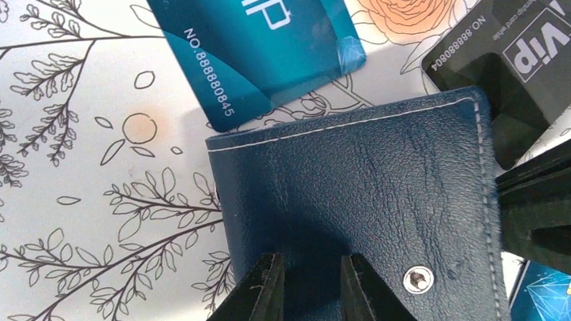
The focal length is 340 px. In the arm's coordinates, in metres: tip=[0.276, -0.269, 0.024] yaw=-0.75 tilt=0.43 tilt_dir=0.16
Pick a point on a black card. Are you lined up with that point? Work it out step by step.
Black card: at (535, 42)
Going straight down, the gripper lands at: (313, 270)
Error right in the image: about 0.090 m
Error up in the image: about 0.069 m
Image right, in the arm's axes = (cos(yaw), sin(yaw)) = (cos(-0.75), sin(-0.75)) = (0.732, -0.682)
Image up, in the arm's axes = (-sin(yaw), cos(yaw)) = (0.682, 0.732)
Move = error right * image right + error up * image up = 0.090 * (0.732, -0.682) + 0.069 * (0.682, 0.732) = (0.113, -0.011) m
Goal = tip + move = (0.276, -0.269) + (0.113, -0.011) = (0.389, -0.280) m
Length of the move = sqrt(0.113^2 + (-0.011)^2) = 0.114 m
Lined up (within 0.02 m)? 0.114 >= 0.02, so no
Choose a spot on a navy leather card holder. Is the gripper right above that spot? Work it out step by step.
Navy leather card holder: at (363, 181)
Going straight down, the gripper lands at: (313, 270)
Error right in the image: about 0.014 m
Error up in the image: about 0.025 m
Image right, in the arm's axes = (cos(yaw), sin(yaw)) = (cos(-0.75), sin(-0.75)) = (0.732, -0.682)
Image up, in the arm's axes = (-sin(yaw), cos(yaw)) = (0.682, 0.732)
Move = error right * image right + error up * image up = 0.014 * (0.732, -0.682) + 0.025 * (0.682, 0.732) = (0.027, 0.009) m
Goal = tip + move = (0.276, -0.269) + (0.027, 0.009) = (0.303, -0.260) m
Length of the move = sqrt(0.027^2 + 0.009^2) = 0.028 m
Lined up (within 0.02 m)? 0.028 >= 0.02, so no
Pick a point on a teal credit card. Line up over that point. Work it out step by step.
Teal credit card: at (253, 16)
Going straight down, the gripper lands at: (313, 270)
Error right in the image: about -0.013 m
Error up in the image: about 0.073 m
Image right, in the arm's axes = (cos(yaw), sin(yaw)) = (cos(-0.75), sin(-0.75)) = (0.732, -0.682)
Image up, in the arm's axes = (-sin(yaw), cos(yaw)) = (0.682, 0.732)
Move = error right * image right + error up * image up = -0.013 * (0.732, -0.682) + 0.073 * (0.682, 0.732) = (0.040, 0.062) m
Goal = tip + move = (0.276, -0.269) + (0.040, 0.062) = (0.316, -0.207) m
Length of the move = sqrt(0.040^2 + 0.062^2) = 0.074 m
Lined up already (within 0.02 m)? 0.074 >= 0.02, so no
